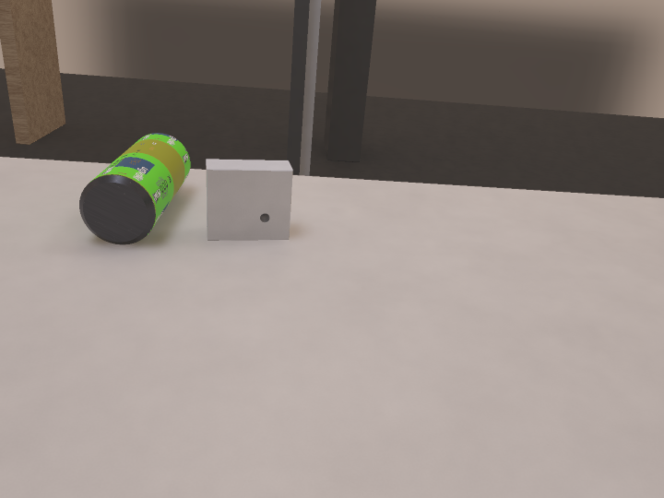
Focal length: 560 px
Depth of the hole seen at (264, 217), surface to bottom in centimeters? 1.4
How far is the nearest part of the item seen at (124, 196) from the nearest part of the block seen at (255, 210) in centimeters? 2.9
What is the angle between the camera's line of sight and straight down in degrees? 65
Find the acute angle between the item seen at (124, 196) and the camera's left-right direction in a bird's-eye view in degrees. 88
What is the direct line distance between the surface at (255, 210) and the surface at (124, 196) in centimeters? 9.4
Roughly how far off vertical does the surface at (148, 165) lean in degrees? 60
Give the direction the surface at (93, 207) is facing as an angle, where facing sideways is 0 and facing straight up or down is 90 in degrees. 0
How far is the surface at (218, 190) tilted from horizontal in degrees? 90
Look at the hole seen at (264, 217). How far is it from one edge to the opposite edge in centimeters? 0.8
